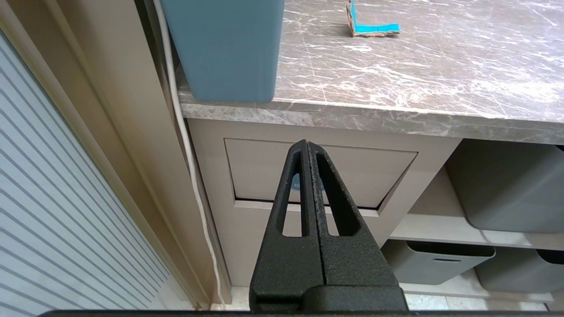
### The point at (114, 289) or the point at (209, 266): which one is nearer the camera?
the point at (114, 289)

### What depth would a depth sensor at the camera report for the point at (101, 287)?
423 millimeters

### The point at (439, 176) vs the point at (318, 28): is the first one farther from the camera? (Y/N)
Y

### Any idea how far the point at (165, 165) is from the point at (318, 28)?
318 millimeters

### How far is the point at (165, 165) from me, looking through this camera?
439 millimeters

